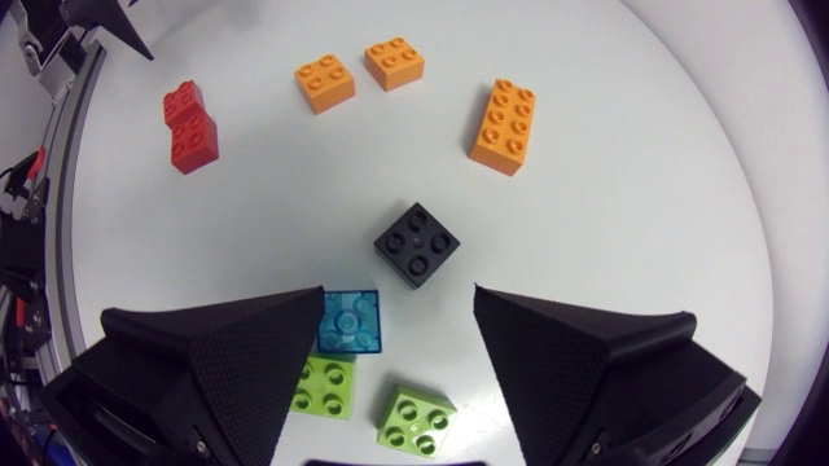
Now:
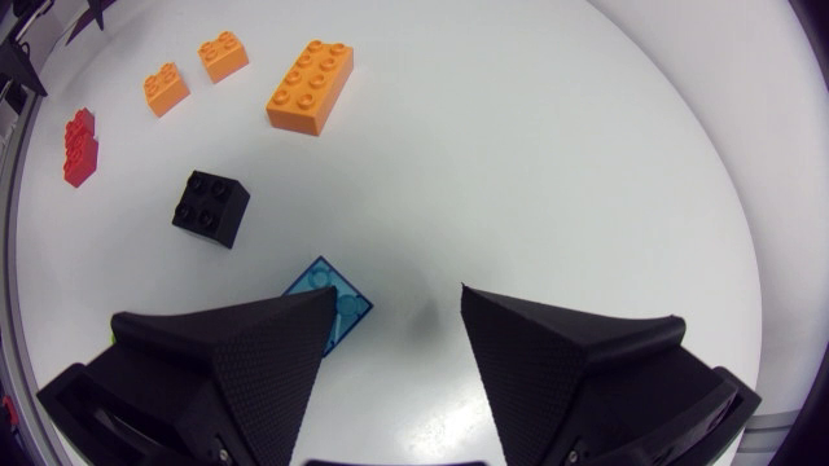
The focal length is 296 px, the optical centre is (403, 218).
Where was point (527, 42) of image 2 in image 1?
[639, 103]
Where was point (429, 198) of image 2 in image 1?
[590, 244]
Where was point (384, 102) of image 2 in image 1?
[556, 153]
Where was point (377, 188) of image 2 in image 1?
[559, 232]
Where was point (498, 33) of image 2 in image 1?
[619, 91]
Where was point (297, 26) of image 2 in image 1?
[461, 48]
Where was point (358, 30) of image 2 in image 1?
[519, 68]
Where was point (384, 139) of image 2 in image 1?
[560, 188]
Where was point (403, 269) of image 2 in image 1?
[574, 299]
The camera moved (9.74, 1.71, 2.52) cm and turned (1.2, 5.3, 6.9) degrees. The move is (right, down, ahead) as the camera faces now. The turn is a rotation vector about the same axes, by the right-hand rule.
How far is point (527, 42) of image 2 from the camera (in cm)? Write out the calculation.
In image 1: (639, 103)
Lens distortion: too large to triangulate
Depth ≈ 21.9 cm
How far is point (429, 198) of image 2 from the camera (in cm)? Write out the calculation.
In image 1: (590, 244)
Lens distortion: too large to triangulate
Depth ≈ 15.4 cm
